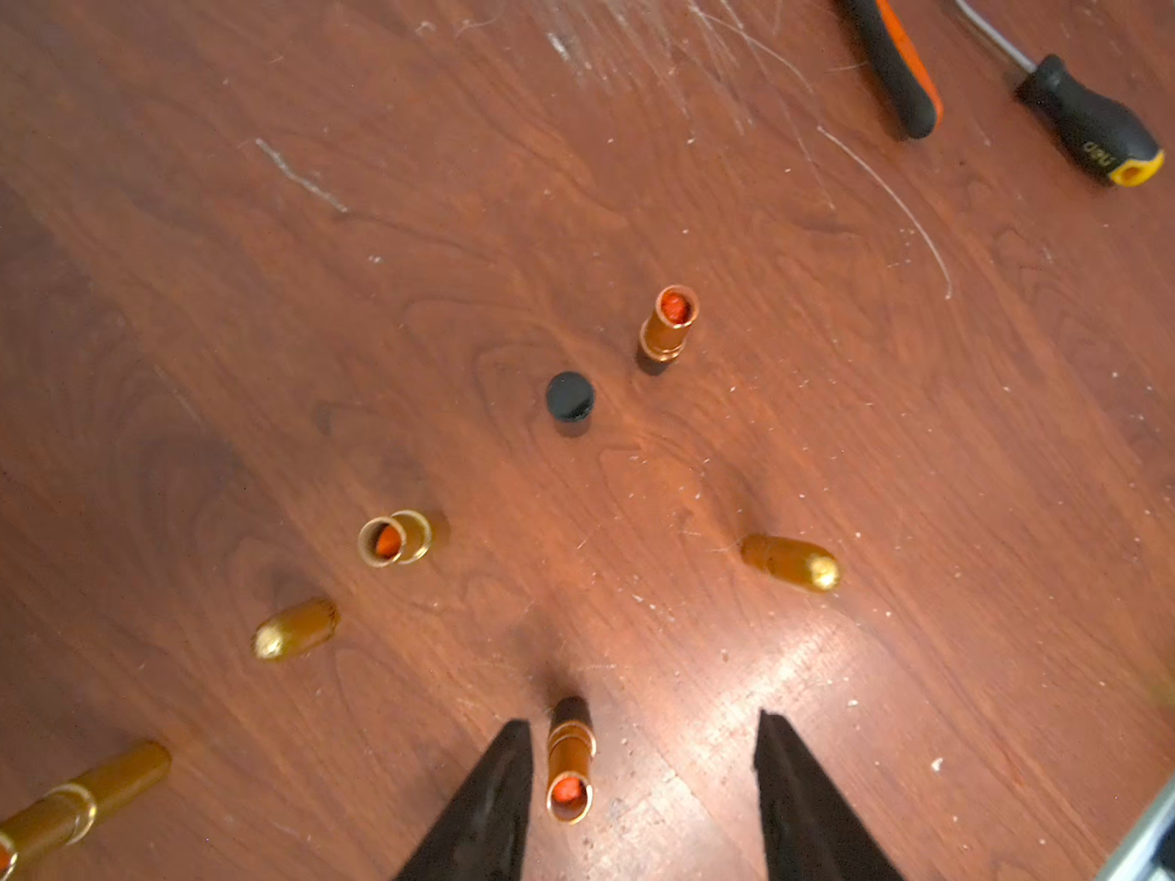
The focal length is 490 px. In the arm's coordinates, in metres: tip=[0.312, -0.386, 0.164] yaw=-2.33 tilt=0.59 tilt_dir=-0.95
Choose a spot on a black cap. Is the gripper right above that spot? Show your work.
Black cap: at (570, 393)
Going straight down, the gripper lands at: (611, 599)
Gap right in the image ≈ -0.019 m
Gap up in the image ≈ 0.085 m
Image right, in the arm's axes = (cos(yaw), sin(yaw)) = (cos(-2.33), sin(-2.33)) = (-0.688, -0.725)
Image up, in the arm's axes = (-sin(yaw), cos(yaw)) = (0.725, -0.688)
Move = gap right · image right + gap up · image up = -0.019 · (-0.688, -0.725) + 0.085 · (0.725, -0.688) = (0.075, -0.045) m
Target = tip + move = (0.312, -0.386) + (0.075, -0.045) = (0.387, -0.431) m
Length of the move = √(0.075² + (-0.045)²) = 0.087 m
Lined up (within 0.02 m)? 0.087 ≥ 0.02, so no
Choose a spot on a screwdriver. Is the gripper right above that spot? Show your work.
Screwdriver: at (1109, 142)
Going straight down, the gripper lands at: (611, 599)
Gap right in the image ≈ 0.286 m
Gap up in the image ≈ 0.240 m
Image right, in the arm's axes = (cos(yaw), sin(yaw)) = (cos(-2.33), sin(-2.33)) = (-0.688, -0.725)
Image up, in the arm's axes = (-sin(yaw), cos(yaw)) = (0.725, -0.688)
Move = gap right · image right + gap up · image up = 0.286 · (-0.688, -0.725) + 0.240 · (0.725, -0.688) = (-0.023, -0.372) m
Target = tip + move = (0.312, -0.386) + (-0.023, -0.372) = (0.289, -0.758) m
Length of the move = √((-0.023)² + (-0.372)²) = 0.373 m
Lined up (within 0.02 m)? 0.373 ≥ 0.02, so no
